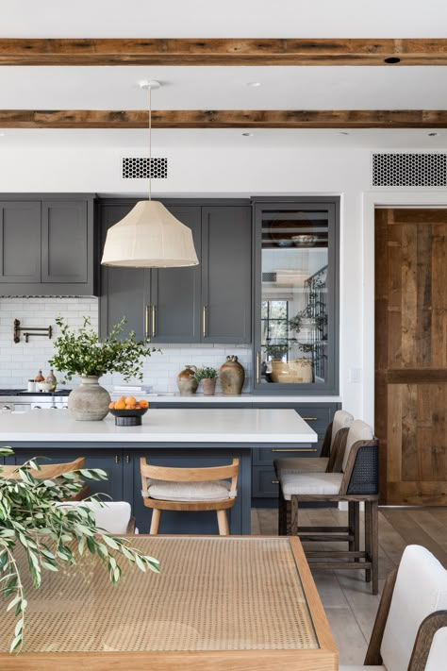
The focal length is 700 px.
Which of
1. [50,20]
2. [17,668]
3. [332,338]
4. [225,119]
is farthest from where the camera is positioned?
[332,338]

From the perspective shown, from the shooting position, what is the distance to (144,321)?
597 cm

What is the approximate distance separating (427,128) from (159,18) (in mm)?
2432

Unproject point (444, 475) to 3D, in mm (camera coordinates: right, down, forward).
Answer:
(1858, 1173, 5840)

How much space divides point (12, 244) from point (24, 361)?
1086 mm

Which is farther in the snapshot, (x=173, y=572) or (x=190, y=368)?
(x=190, y=368)

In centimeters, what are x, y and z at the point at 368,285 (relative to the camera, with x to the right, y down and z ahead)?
(119, -41, 569)

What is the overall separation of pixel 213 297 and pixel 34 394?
170cm

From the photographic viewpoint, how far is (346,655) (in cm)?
297

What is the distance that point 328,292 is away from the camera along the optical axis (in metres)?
5.80

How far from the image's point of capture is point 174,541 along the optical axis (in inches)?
81.4

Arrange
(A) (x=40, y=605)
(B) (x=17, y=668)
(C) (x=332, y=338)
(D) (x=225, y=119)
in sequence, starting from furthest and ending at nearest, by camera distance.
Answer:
(C) (x=332, y=338) > (D) (x=225, y=119) > (A) (x=40, y=605) > (B) (x=17, y=668)

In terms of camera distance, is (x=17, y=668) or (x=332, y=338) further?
(x=332, y=338)

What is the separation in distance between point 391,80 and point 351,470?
7.71 ft

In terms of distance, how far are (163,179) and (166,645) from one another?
187 inches

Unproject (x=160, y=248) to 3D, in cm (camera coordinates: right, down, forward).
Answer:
(-33, -46, 367)

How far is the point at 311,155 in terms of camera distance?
569 cm

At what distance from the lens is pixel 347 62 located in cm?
367

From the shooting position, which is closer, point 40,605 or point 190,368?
point 40,605

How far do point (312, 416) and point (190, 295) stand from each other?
1.45 metres

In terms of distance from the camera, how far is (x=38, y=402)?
5660 mm

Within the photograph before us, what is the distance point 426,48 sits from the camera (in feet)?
11.8

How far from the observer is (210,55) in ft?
11.8
